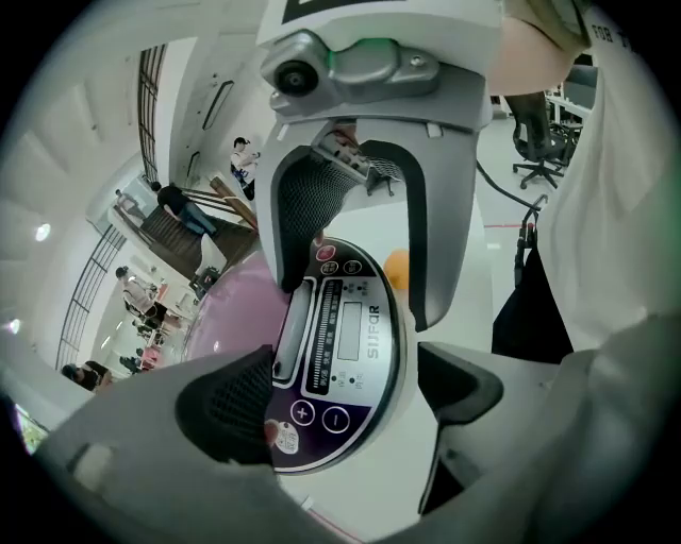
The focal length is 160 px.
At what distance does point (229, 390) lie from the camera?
0.097 feet

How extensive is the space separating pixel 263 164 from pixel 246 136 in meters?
3.718

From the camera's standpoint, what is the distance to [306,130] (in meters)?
0.082

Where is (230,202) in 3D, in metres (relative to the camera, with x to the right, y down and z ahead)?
(-1.866, -1.087, 2.239)

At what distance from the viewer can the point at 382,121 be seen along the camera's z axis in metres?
0.064

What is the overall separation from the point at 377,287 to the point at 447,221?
0.066 m

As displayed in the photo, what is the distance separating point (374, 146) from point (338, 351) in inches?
4.69

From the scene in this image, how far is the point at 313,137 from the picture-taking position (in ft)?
0.272

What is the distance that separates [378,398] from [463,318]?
0.246 meters

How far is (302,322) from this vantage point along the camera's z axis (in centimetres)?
11.0

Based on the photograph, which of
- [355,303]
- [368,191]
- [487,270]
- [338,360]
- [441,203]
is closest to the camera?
[441,203]

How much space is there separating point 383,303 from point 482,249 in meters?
0.321

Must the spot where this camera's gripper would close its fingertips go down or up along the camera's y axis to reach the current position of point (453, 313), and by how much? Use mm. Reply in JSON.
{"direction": "down", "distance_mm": 29}

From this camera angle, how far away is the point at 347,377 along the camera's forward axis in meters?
0.082

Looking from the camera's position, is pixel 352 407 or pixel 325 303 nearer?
pixel 352 407

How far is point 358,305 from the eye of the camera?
0.110 m

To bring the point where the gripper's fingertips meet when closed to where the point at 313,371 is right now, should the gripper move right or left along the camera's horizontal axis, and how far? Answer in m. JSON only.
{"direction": "left", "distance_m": 0.026}

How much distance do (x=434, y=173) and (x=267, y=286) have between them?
0.492 feet

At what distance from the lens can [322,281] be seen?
0.426 ft

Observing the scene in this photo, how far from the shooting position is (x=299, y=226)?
4.66 inches

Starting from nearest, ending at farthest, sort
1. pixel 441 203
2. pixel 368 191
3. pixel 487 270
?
pixel 441 203
pixel 487 270
pixel 368 191

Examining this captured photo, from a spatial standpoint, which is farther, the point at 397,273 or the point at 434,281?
the point at 397,273

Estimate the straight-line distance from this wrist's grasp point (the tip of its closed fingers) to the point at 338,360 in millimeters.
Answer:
24

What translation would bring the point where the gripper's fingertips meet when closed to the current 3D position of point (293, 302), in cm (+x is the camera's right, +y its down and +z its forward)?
(-4.7, -2.6, 1.3)

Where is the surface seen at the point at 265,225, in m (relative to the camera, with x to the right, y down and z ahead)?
(-0.057, -0.031, 0.109)

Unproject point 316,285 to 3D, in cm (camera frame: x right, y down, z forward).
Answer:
(-2.1, 1.4, 12.8)

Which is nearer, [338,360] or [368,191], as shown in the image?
[338,360]
